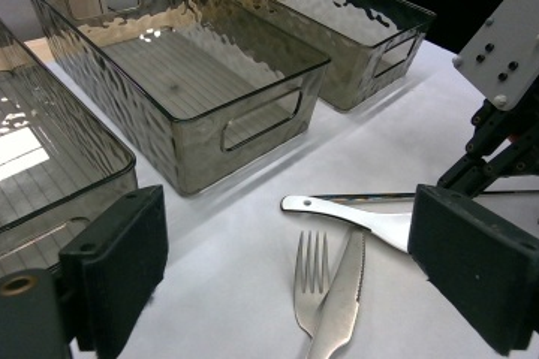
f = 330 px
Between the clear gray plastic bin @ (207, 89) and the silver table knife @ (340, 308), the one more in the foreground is the silver table knife.
